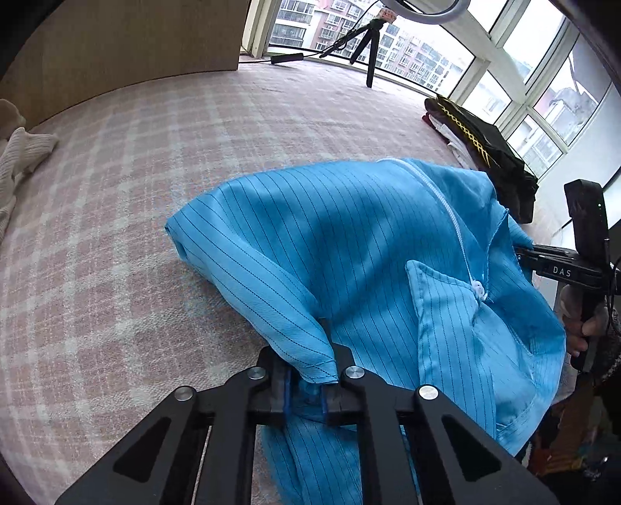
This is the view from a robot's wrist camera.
Query: What's the distance from my viewpoint to the blue pinstriped zip jacket seen at (349, 249) (cm)? A rough figure will do.
Result: 12
